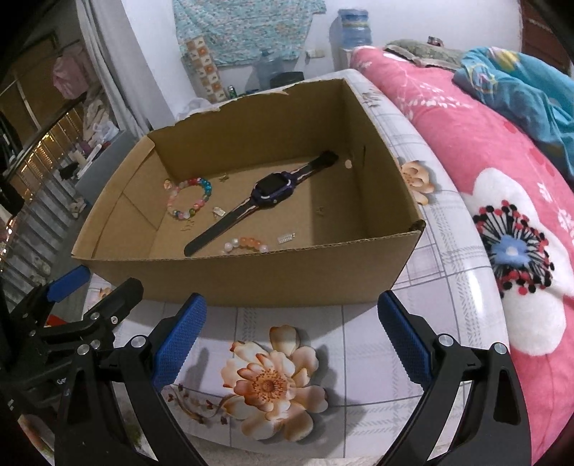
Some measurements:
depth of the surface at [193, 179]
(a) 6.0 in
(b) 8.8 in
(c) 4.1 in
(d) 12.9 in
(d) 12.9 in
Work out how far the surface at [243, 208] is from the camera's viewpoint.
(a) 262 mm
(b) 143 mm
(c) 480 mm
(a) 262 mm
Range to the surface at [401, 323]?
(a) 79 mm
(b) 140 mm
(a) 79 mm
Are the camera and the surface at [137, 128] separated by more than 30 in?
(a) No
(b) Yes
(b) Yes
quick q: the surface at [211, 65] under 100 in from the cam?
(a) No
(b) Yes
(b) Yes
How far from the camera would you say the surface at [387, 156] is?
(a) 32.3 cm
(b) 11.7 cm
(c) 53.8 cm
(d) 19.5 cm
(b) 11.7 cm
